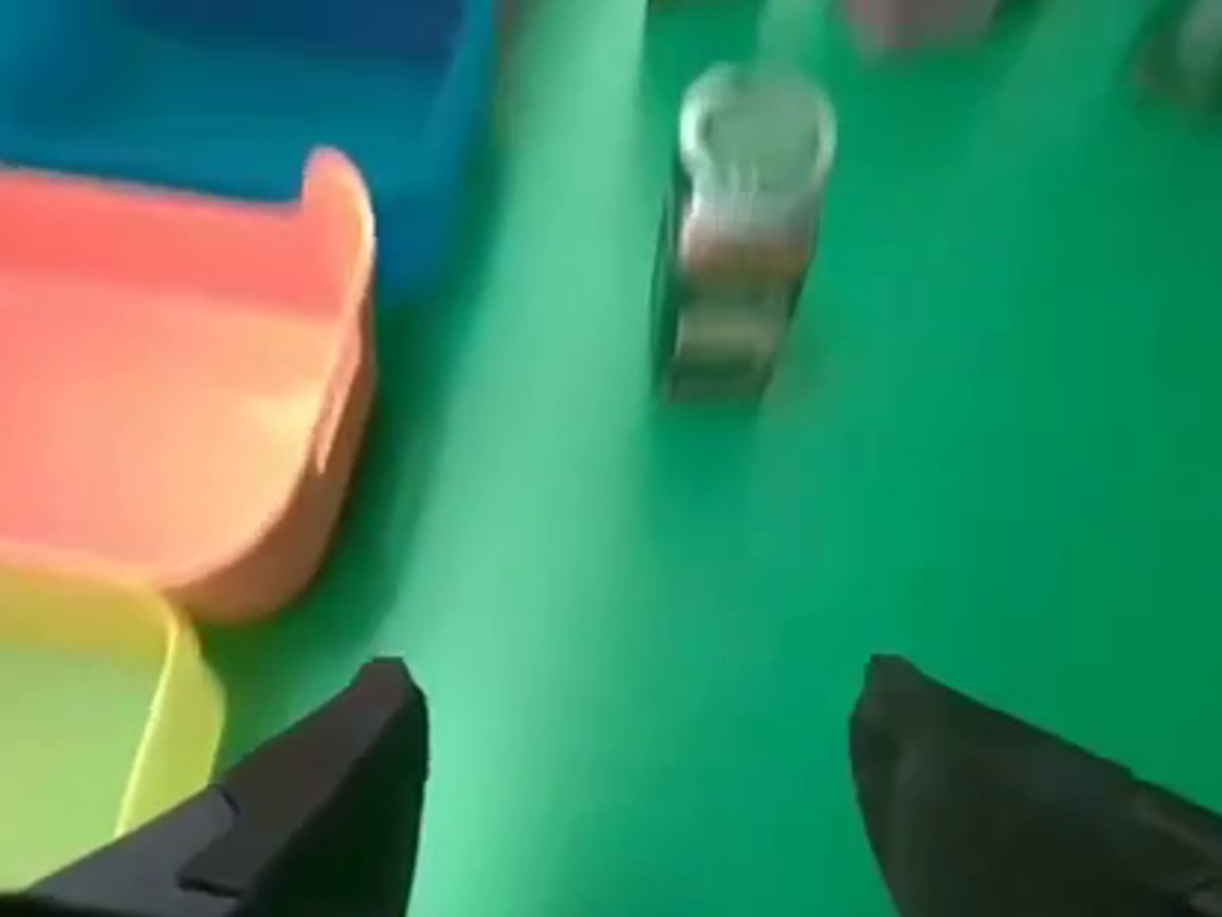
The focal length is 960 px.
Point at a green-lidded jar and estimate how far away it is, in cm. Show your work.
Pixel: (758, 116)
Endpoints: (663, 222), (816, 245)
Size in pixels = sqrt((816 - 663)^2 + (245 - 222)^2) = 155 px
True size ≈ 4.5 cm
Depth = focal length * true size / size in pixels = 960 * 4.5 / 155 = 27.9 cm
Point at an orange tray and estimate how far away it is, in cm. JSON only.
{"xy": [22, 368], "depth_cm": 35.9}
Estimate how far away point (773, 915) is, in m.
0.293
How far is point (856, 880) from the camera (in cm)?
29.7
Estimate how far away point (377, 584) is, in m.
0.333
